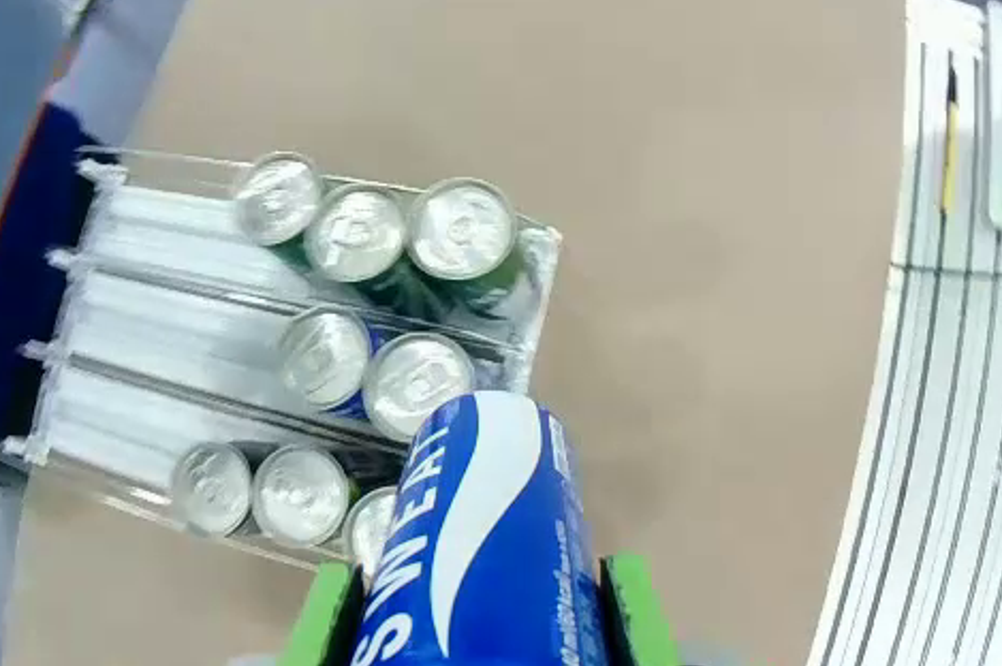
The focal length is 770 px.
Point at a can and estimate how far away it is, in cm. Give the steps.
Pixel: (421, 370)
Edge pixels: (367, 417), (457, 344)
Size in the image = sqrt((457 - 367)^2 + (417 - 344)^2) = 116 px
Actual size ≈ 5.4 cm
Distance from the camera = focal length * actual size / size in the image = 770 * 5.4 / 116 = 35.8 cm
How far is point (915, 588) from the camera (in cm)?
54.6
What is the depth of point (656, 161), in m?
0.503
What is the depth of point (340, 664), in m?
0.123
